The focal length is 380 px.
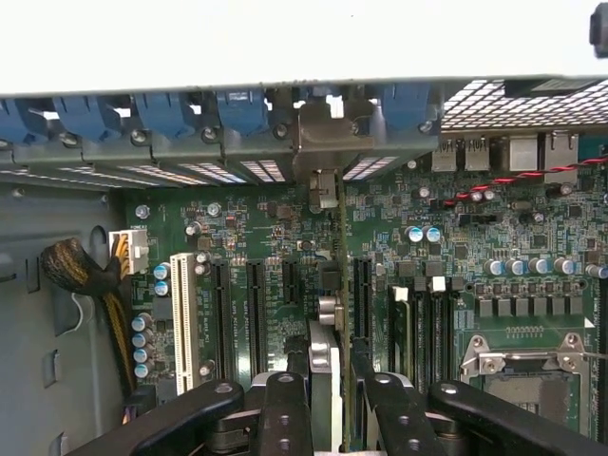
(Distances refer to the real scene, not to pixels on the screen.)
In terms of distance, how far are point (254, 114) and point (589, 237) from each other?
0.218 m

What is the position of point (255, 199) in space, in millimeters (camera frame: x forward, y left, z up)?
(216, 28, 19)

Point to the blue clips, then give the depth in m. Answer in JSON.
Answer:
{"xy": [241, 108], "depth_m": 0.093}

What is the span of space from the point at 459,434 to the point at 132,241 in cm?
17.1

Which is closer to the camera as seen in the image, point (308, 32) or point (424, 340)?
point (308, 32)

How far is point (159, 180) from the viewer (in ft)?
0.562

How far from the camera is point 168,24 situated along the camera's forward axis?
6.4 cm

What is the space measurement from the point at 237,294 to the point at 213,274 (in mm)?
18

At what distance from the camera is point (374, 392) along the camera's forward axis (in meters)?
0.097

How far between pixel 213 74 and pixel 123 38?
0.055 feet

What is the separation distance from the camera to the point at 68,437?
172mm

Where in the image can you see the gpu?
(329,275)

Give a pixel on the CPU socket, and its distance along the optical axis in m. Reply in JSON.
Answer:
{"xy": [532, 366], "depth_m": 0.217}

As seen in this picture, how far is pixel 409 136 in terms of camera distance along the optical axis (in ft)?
0.348

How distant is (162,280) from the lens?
0.700 feet

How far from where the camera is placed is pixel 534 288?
216mm

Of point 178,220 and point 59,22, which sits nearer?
point 59,22

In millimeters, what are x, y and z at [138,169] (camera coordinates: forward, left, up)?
(130, 57, 22)

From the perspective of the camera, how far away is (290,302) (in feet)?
0.709

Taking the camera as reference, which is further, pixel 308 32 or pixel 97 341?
pixel 97 341
